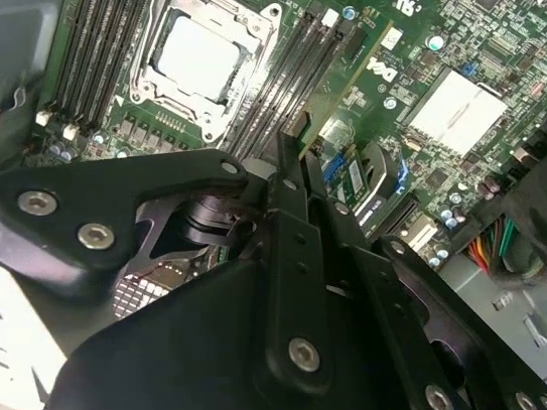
In this image, is the silver heat sink at (456, 111) narrower than 70 millimetres?
yes
